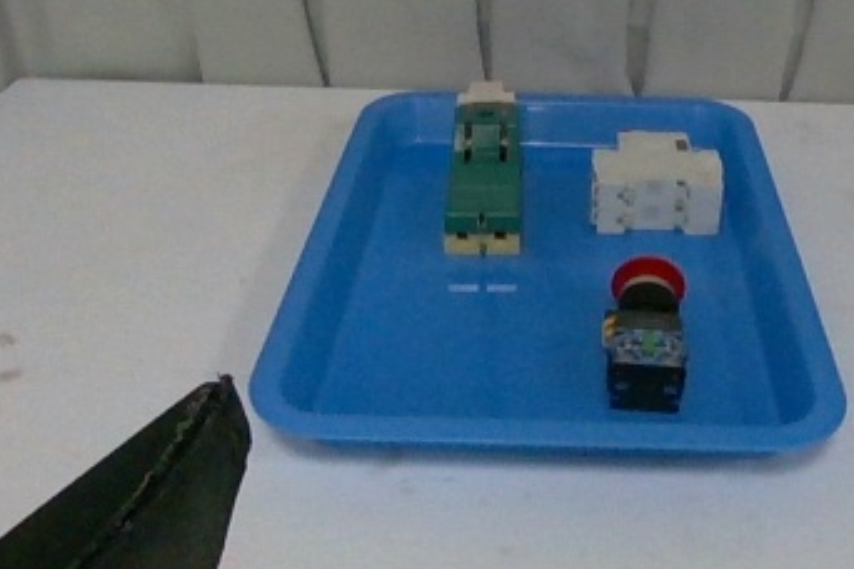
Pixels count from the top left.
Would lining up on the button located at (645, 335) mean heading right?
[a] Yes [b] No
a
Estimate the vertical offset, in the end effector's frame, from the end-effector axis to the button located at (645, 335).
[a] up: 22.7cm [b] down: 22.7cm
b
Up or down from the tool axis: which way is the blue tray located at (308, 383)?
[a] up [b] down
b
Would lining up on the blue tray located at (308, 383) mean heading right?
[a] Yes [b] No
b
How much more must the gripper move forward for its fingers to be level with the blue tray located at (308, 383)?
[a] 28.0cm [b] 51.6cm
a
